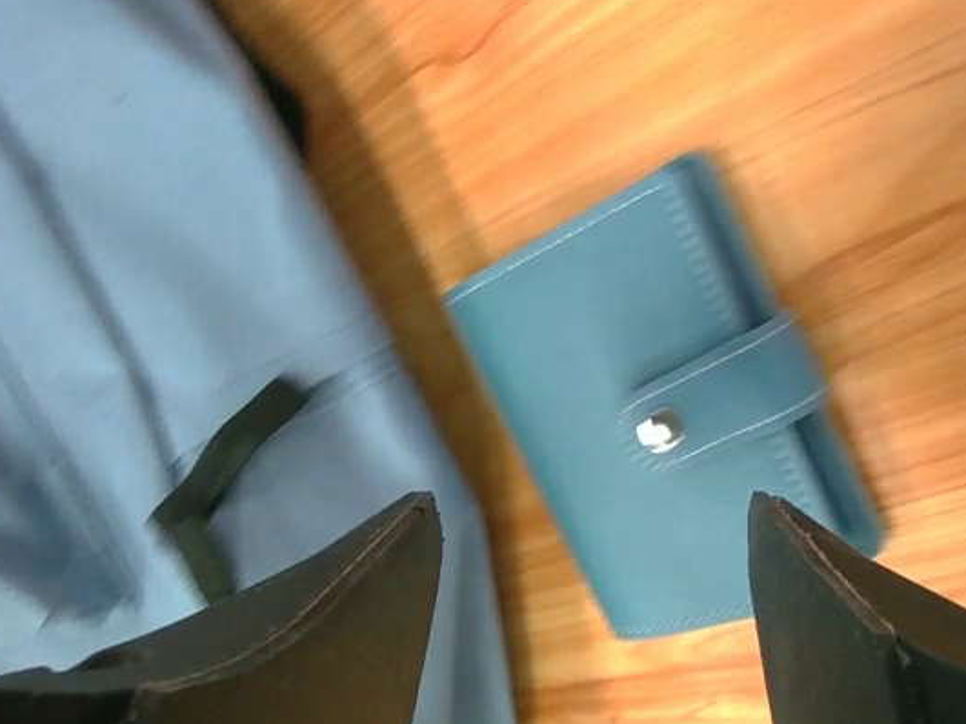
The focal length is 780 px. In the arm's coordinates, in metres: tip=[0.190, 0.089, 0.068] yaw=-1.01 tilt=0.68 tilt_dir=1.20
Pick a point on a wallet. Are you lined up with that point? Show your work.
Wallet: at (635, 344)
Where the gripper would land if lowered straight down: (646, 445)
Error right in the picture ≈ -0.005 m
Error up in the picture ≈ 0.022 m
Picture right, in the arm's axes = (cos(yaw), sin(yaw)) = (cos(-1.01), sin(-1.01)) = (0.532, -0.847)
Picture up, in the arm's axes = (-sin(yaw), cos(yaw)) = (0.847, 0.532)
Move = error right × picture right + error up × picture up = -0.005 × (0.532, -0.847) + 0.022 × (0.847, 0.532) = (0.016, 0.016) m
Goal = tip + move = (0.190, 0.089) + (0.016, 0.016) = (0.206, 0.105) m
Distance to move = √(0.016² + 0.016²) = 0.023 m
Lined up (within 0.02 m)? 0.023 ≥ 0.02, so no
